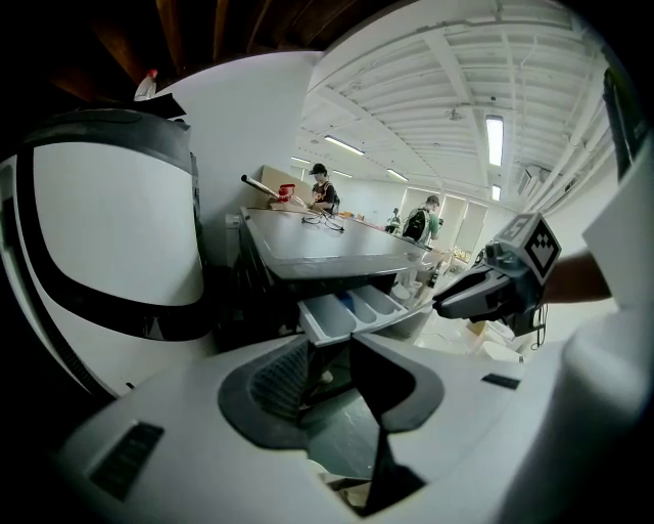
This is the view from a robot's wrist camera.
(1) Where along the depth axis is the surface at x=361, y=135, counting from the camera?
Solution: 2.94 meters
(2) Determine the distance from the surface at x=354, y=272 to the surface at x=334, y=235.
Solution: 0.21 meters
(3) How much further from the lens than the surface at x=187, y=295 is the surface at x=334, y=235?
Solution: 0.14 meters
